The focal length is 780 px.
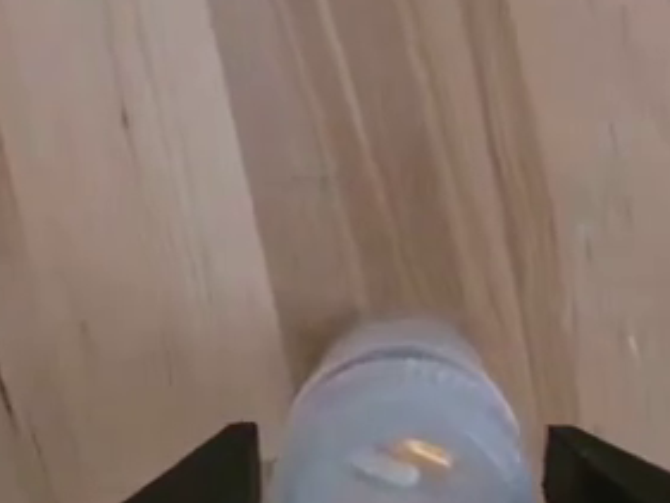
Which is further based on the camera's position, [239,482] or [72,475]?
[72,475]

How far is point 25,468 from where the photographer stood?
153 mm

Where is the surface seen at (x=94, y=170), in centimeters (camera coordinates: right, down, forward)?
(-4.6, -1.5, 15.0)

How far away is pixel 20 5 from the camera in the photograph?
15.0 cm

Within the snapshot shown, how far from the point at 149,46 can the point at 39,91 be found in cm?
2.3

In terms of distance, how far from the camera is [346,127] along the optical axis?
0.146 m

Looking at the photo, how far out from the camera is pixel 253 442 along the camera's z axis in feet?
0.321

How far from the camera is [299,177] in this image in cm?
14.7

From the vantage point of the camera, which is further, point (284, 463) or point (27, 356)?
point (27, 356)

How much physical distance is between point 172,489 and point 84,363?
78 millimetres

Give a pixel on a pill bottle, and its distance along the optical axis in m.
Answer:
[404, 482], 0.089 m

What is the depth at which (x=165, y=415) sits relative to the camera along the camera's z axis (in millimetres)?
150

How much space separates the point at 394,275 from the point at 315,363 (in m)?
0.023

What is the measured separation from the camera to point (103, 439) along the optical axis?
0.496ft

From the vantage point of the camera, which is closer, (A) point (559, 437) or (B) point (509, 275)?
(A) point (559, 437)

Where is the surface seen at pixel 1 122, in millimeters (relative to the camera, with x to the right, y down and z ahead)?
(-64, -25, 151)

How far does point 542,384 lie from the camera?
143mm

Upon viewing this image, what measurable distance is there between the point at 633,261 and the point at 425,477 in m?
0.073
